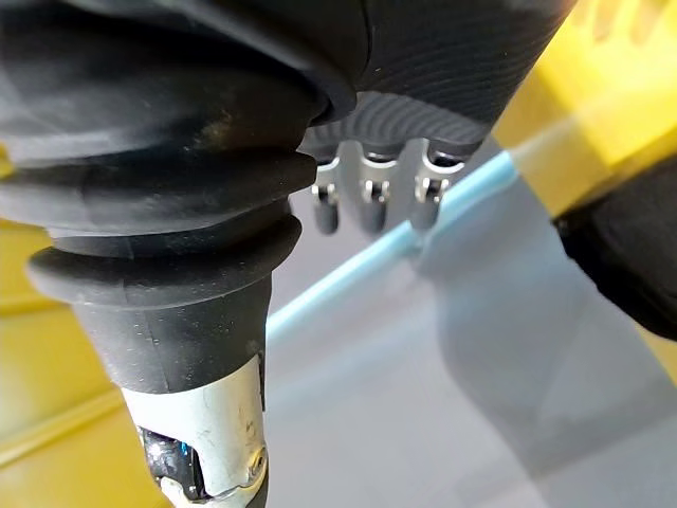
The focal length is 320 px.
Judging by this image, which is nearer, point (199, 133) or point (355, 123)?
point (199, 133)

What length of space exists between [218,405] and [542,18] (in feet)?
0.410

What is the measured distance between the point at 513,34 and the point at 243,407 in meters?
0.118

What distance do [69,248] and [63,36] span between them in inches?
1.54

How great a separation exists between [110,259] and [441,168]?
137 mm

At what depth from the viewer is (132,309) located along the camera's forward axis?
0.064 m

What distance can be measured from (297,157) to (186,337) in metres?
0.049

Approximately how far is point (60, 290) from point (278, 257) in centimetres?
4.3

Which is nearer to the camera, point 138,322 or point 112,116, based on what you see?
point 112,116

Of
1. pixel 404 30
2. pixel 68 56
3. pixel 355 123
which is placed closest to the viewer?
pixel 68 56

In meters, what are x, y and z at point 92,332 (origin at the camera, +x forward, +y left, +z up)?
(0.075, 0.056, -0.015)

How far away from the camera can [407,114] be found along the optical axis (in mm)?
91

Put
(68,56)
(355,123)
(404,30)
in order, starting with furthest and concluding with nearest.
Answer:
1. (355,123)
2. (404,30)
3. (68,56)

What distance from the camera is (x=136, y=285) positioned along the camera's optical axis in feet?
0.197

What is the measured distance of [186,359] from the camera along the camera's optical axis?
3.14 inches

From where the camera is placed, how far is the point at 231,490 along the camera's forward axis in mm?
109

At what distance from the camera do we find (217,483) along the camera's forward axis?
4.14 inches

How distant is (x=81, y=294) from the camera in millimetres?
61

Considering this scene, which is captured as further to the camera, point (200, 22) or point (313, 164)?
point (313, 164)

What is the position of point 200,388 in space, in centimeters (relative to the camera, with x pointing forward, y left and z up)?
(8.7, 3.5, -3.3)

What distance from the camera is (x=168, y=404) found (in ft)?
0.288

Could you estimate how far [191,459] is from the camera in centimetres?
9.8

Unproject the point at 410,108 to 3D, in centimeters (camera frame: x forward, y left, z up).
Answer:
(8.9, -2.2, 4.4)
